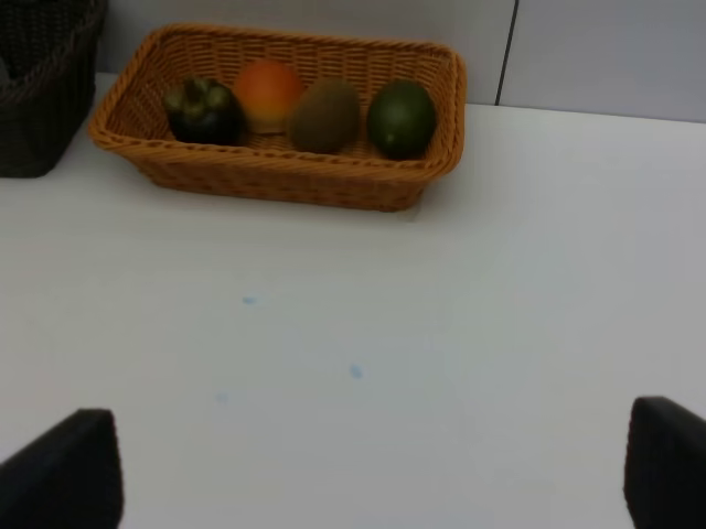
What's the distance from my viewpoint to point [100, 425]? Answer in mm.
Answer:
107 millimetres
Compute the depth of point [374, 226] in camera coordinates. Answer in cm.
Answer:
56.3 centimetres
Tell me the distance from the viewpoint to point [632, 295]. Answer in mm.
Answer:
518 millimetres
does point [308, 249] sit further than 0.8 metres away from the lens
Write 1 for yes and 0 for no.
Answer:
0
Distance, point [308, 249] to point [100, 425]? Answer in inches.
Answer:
17.2 inches
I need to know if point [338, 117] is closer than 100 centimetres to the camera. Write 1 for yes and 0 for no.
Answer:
1
